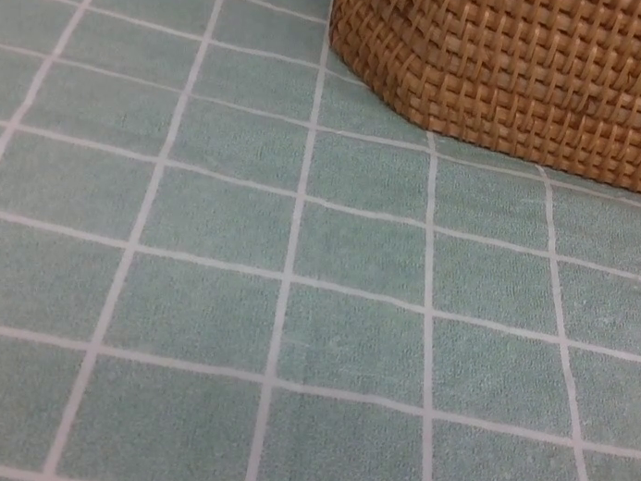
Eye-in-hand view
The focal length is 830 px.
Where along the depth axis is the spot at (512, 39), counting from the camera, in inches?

The depth is 12.4 in.

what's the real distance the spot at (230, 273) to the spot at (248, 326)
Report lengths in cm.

approx 2.2 cm

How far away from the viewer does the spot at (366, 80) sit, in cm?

Close to 36.3 cm.

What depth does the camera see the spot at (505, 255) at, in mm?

I'd say 319 mm.

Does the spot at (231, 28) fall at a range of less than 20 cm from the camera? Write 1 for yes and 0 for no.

0

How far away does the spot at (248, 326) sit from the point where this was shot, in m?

I'd estimate 0.263 m.

